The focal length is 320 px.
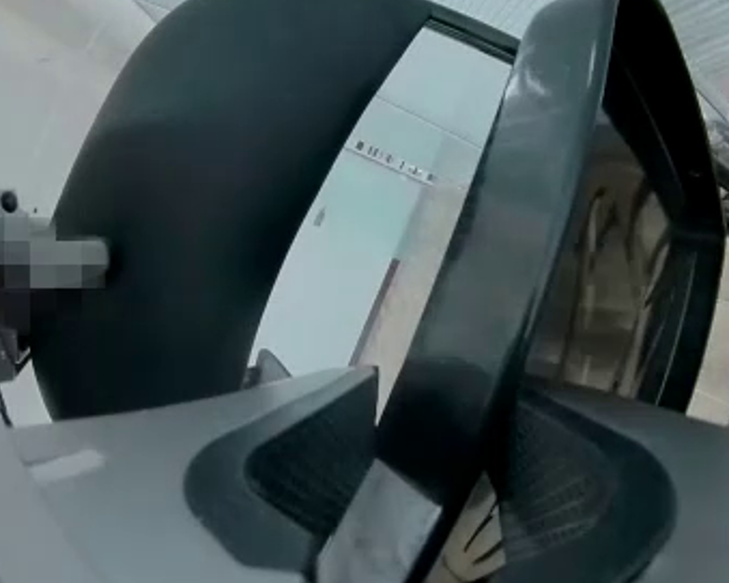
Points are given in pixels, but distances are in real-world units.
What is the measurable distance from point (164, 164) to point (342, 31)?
0.16 meters

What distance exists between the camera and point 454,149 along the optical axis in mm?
1796

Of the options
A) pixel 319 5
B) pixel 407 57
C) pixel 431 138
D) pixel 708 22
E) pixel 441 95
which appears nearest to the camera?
pixel 319 5

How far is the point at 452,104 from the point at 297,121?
1248 mm

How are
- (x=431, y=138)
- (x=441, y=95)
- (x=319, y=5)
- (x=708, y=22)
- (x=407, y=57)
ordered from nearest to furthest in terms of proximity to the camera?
(x=319, y=5) → (x=708, y=22) → (x=407, y=57) → (x=441, y=95) → (x=431, y=138)

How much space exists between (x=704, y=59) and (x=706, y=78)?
0.231 feet

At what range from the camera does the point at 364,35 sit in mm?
190

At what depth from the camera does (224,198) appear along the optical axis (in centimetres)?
22.1

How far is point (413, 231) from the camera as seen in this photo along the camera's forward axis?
404.5 cm

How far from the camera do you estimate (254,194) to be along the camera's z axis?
0.23 m

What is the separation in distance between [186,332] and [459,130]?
1580 mm

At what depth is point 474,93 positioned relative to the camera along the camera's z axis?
1.02m

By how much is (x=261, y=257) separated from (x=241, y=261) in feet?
0.05

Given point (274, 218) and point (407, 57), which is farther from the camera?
point (407, 57)

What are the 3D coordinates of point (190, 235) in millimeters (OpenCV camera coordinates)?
(-124, -35, 223)

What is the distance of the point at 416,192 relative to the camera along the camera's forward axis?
13.023ft

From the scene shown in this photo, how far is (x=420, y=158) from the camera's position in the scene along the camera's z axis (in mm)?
2344

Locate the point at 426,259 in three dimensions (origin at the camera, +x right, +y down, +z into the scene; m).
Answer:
(0.605, -0.308, 3.150)

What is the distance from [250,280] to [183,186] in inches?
3.22

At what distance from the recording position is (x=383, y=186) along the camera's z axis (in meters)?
3.91

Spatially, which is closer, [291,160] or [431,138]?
[291,160]

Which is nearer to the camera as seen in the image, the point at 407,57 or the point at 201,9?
the point at 201,9

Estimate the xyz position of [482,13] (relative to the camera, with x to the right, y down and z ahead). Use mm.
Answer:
(270, -687, 580)
